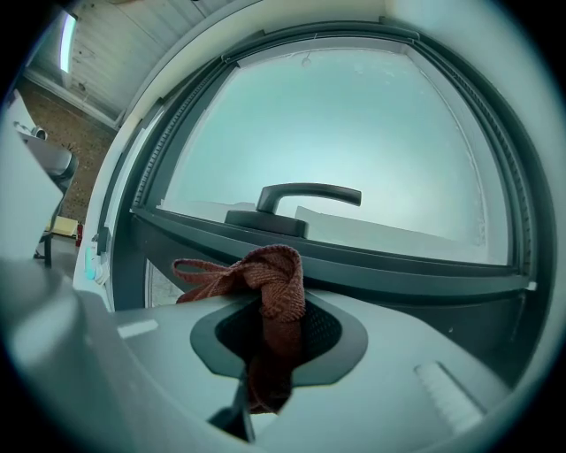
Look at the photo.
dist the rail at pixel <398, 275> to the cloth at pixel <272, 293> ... 9 cm
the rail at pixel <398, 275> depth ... 8 cm
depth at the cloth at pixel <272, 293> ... 8 cm
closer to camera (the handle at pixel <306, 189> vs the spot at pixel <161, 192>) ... the handle at pixel <306, 189>
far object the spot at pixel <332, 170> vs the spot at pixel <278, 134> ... the spot at pixel <278, 134>
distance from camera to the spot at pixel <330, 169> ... 19 cm
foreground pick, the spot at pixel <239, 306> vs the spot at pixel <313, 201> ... the spot at pixel <239, 306>
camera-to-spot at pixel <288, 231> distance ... 15 cm
